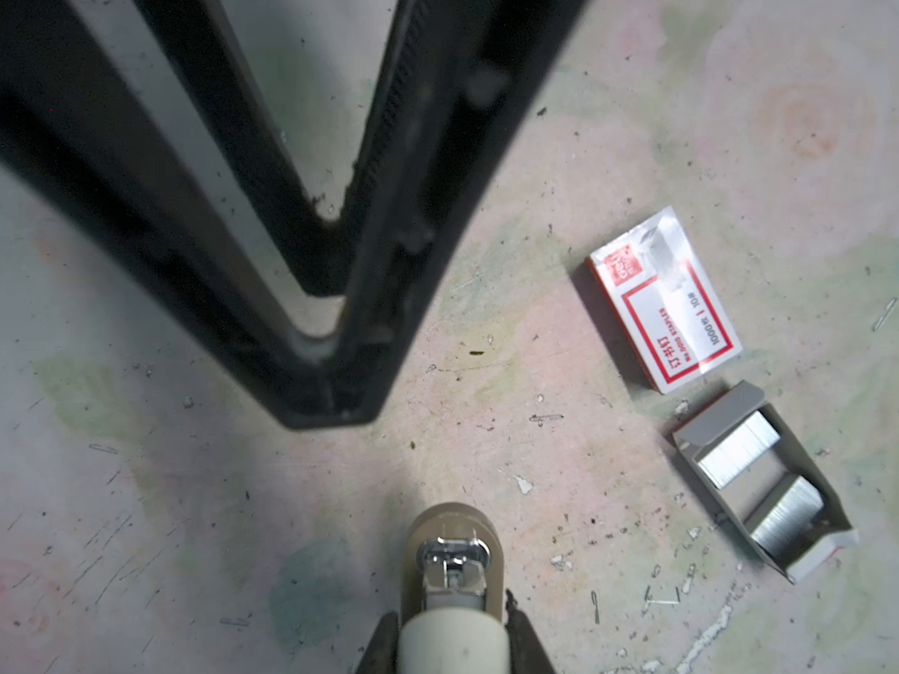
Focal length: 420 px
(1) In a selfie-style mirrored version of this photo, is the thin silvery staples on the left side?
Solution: yes
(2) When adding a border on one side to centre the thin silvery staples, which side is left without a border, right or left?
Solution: left
